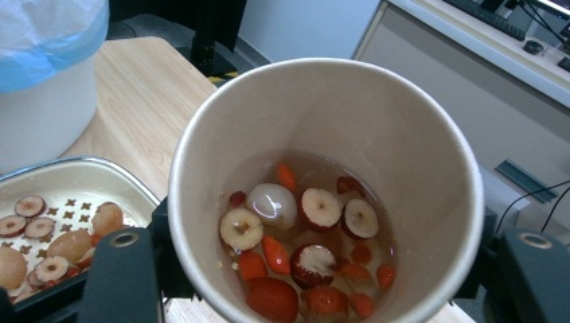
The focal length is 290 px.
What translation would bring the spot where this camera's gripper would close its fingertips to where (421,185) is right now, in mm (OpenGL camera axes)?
(33, -1, 23)

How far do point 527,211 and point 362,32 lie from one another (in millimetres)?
1182

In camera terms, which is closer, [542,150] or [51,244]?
[51,244]

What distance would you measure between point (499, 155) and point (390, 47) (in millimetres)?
637

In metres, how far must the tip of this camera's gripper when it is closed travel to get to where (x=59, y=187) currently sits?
0.212

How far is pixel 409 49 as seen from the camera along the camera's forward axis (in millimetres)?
1247

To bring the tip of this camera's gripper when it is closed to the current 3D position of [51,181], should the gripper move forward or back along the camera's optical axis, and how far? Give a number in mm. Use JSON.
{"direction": "forward", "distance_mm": 104}

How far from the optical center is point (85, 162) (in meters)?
0.225

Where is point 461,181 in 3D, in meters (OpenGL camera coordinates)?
(0.045, -0.005, -0.073)

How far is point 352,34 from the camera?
4.527 feet

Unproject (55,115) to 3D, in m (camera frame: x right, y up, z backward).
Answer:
(-0.250, 0.051, -0.318)

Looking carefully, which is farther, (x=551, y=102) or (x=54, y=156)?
(x=551, y=102)

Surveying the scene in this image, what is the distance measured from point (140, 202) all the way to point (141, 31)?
5.626 feet

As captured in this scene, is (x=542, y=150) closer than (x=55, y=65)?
No

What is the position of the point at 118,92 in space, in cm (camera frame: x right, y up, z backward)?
(-26.7, 11.2, -47.0)

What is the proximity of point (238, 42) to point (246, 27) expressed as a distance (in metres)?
0.119

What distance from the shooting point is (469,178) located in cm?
7.1

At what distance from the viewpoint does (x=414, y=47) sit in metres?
1.231

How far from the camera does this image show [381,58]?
1.349 metres

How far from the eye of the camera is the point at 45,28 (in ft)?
0.822

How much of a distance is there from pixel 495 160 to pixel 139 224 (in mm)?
1371

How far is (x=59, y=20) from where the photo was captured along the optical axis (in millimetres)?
251

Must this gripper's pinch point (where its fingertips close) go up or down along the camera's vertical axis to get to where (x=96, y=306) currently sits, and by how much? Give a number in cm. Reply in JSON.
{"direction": "down", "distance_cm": 1.8}

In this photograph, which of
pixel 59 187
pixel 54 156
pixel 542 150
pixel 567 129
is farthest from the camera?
pixel 542 150

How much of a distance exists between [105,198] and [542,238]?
26.5 centimetres

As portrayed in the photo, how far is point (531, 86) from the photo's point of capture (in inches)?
40.06

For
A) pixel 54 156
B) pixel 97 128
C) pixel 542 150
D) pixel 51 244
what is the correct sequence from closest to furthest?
pixel 51 244
pixel 54 156
pixel 97 128
pixel 542 150
